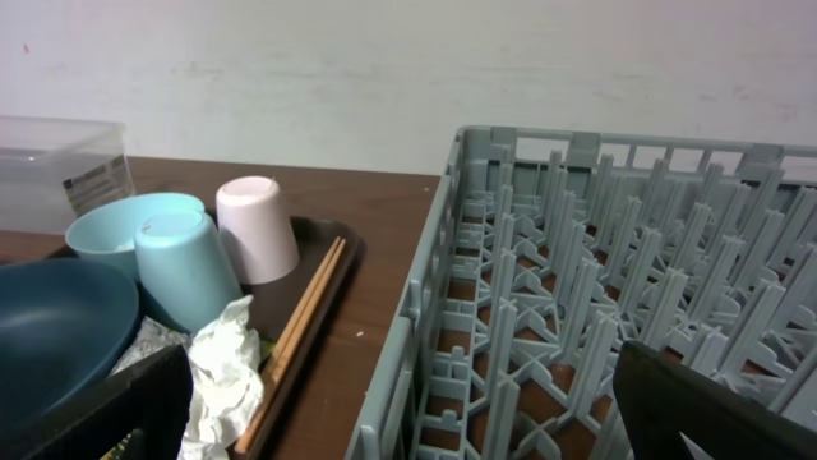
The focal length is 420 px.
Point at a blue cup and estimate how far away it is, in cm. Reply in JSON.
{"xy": [192, 286], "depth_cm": 31.1}
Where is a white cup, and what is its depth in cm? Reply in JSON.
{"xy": [250, 206], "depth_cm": 35.5}
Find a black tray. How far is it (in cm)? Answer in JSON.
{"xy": [276, 294], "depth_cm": 37.4}
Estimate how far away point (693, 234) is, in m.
0.353
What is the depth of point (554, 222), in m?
0.427
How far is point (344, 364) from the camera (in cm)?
31.0
